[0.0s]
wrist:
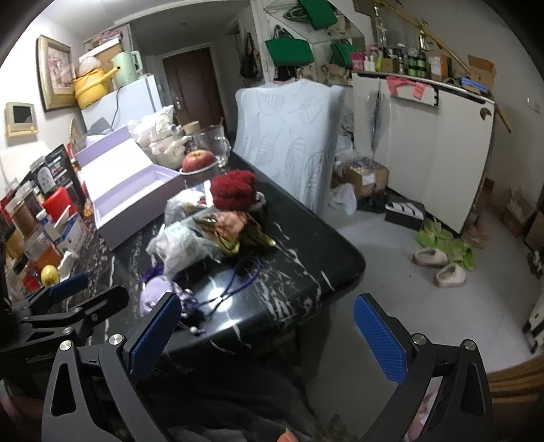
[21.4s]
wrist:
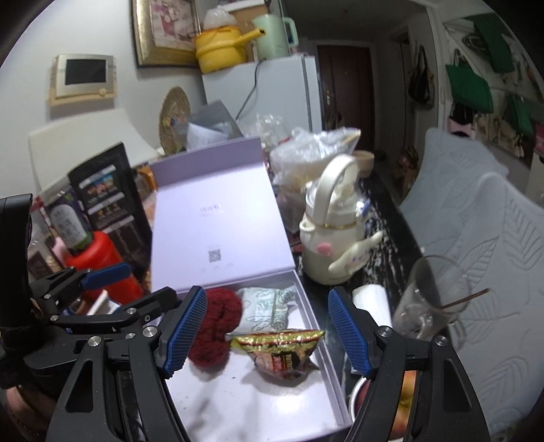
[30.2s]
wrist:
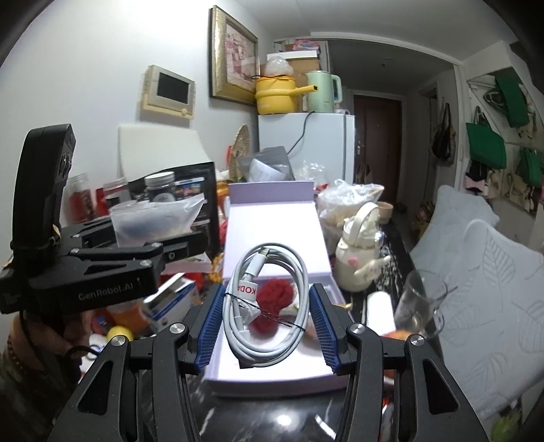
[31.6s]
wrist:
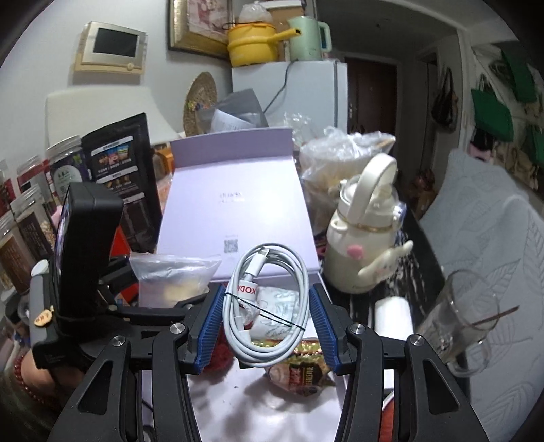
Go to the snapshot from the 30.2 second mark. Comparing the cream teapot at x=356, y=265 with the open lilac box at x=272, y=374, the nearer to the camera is the open lilac box.
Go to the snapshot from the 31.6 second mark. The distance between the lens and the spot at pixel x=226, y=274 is 25.3 cm.
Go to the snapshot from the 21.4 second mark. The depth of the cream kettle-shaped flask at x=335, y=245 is 26.1 cm.
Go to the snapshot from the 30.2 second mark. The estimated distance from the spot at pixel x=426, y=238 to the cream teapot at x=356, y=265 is 65.1 cm.
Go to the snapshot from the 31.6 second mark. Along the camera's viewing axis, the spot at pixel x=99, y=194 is 7.5 cm out.
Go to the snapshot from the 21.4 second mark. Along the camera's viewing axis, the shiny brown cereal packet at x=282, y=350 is 18.7 cm out.
